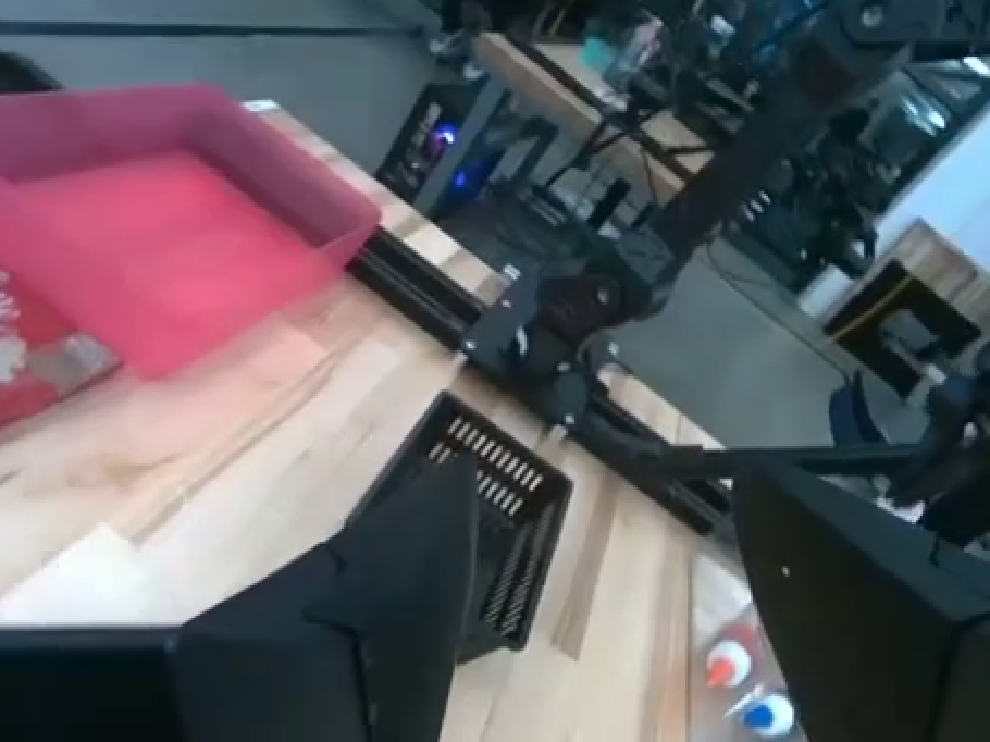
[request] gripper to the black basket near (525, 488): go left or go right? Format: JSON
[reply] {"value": "left"}
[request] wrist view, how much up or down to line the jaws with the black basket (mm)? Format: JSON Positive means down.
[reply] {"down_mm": 204}
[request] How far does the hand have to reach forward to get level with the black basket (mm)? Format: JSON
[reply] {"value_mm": 343}
